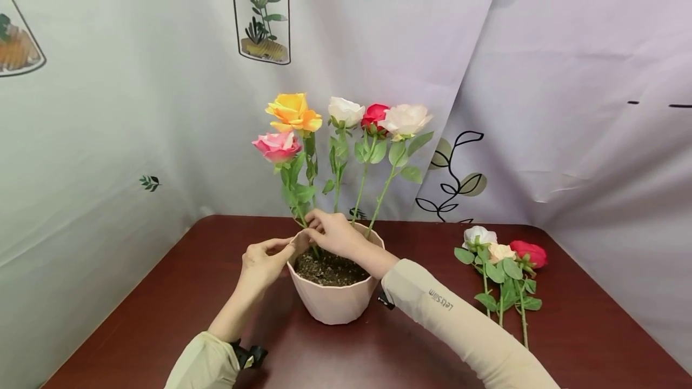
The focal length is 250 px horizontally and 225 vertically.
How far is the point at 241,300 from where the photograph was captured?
331 millimetres

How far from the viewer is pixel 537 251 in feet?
1.84

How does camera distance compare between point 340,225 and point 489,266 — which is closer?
point 340,225

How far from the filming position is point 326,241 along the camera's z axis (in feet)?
1.33

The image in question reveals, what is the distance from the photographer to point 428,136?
421 millimetres

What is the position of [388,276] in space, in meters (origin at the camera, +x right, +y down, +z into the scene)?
(0.050, 0.124, 0.339)

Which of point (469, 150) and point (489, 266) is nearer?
point (489, 266)

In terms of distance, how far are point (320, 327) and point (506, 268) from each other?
0.42 meters

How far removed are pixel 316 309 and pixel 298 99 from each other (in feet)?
1.25

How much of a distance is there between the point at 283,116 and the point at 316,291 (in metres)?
0.30

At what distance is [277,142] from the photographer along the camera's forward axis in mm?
376

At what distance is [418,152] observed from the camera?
0.56m

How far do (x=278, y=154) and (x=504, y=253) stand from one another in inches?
21.60

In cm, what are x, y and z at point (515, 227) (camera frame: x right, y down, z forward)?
(48.7, 10.7, 73.8)

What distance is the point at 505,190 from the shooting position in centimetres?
64.0

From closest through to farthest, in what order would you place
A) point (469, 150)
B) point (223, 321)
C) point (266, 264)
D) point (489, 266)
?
point (223, 321)
point (266, 264)
point (489, 266)
point (469, 150)

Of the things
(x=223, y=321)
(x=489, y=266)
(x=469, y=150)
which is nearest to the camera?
(x=223, y=321)

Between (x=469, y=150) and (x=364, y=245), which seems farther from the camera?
(x=469, y=150)

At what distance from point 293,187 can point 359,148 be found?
0.513 ft

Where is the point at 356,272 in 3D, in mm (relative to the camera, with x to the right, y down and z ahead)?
(9, 155, 449)

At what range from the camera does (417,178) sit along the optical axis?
0.47 m

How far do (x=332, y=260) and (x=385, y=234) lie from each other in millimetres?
275

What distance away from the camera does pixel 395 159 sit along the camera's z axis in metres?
0.44
